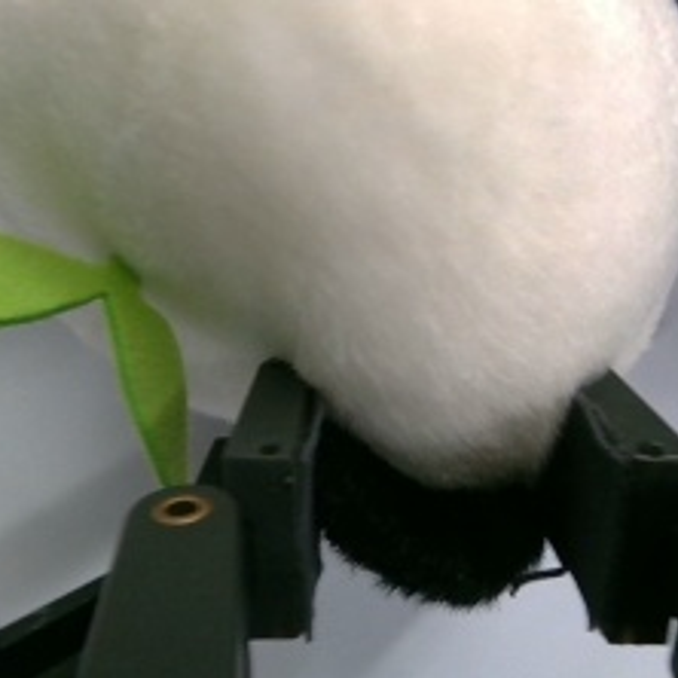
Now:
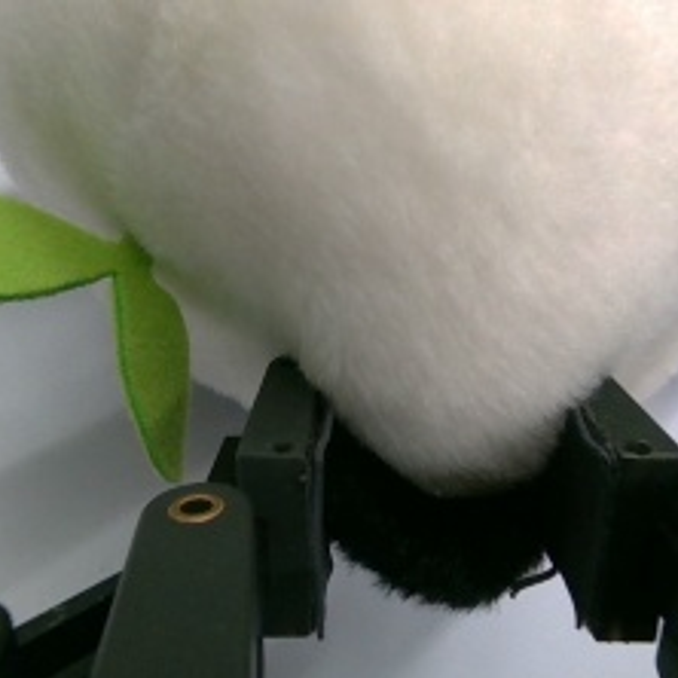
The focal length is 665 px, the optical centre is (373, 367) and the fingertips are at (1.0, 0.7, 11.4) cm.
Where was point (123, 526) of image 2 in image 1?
[108, 543]
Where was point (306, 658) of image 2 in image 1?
[295, 661]
